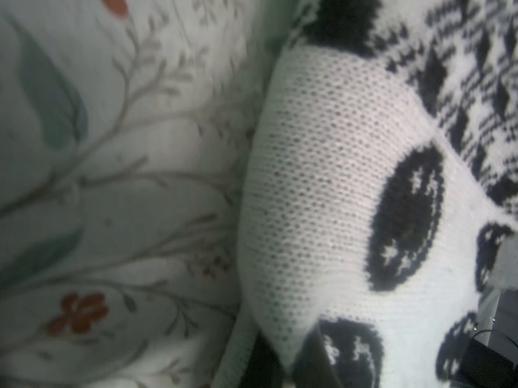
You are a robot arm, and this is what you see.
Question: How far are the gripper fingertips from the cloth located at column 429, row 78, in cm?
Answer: 10.7 cm.

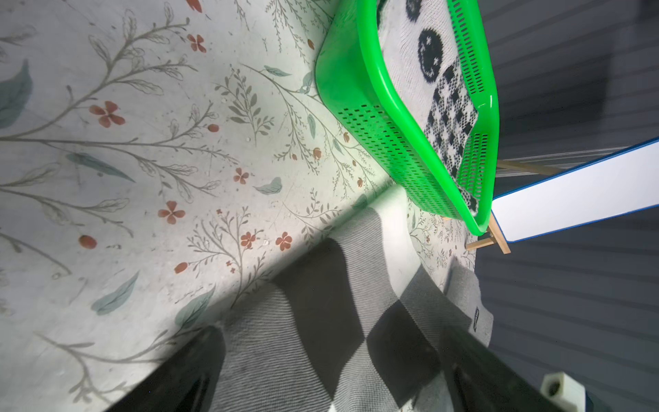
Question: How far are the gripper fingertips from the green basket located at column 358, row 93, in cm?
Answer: 18.0 cm.

